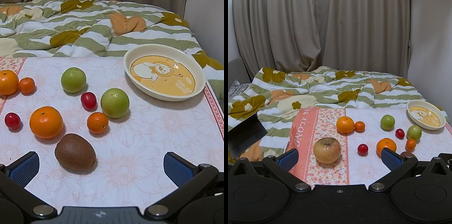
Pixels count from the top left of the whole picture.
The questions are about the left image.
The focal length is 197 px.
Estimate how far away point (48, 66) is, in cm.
47.3
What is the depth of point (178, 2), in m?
1.288
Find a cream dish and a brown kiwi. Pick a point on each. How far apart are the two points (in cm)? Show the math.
Cream dish: pixel (165, 96), depth: about 36.6 cm
Brown kiwi: pixel (75, 151), depth: about 28.2 cm
Offset across the image: about 18.5 cm
Depth offset = 36.6 - 28.2 = 8.4 cm
Total distance = sqrt(offset across the image^2 + depth offset^2) = sqrt(18.5^2 + 8.4^2) = 20.3 cm
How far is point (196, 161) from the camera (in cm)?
31.1
